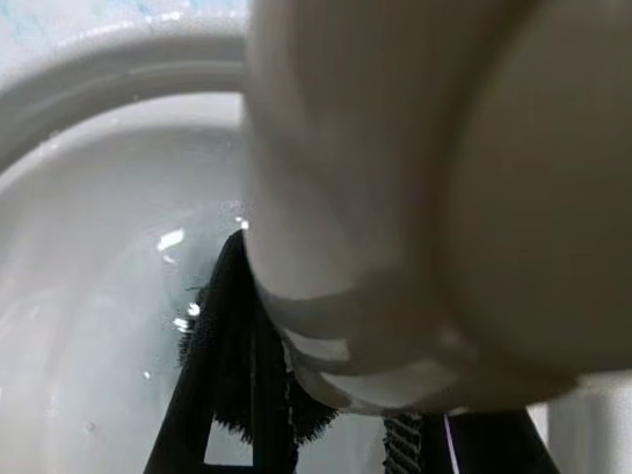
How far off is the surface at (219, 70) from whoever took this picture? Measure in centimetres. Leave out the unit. 28.7
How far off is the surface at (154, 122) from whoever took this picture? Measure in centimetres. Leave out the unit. 31.2
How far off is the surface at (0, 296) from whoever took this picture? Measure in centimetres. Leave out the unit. 33.4
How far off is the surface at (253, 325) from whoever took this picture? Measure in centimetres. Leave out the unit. 11.0
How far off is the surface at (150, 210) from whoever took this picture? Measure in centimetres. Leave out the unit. 36.2
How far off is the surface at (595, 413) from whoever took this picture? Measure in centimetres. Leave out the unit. 27.0
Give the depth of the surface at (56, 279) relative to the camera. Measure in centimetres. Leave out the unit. 35.1
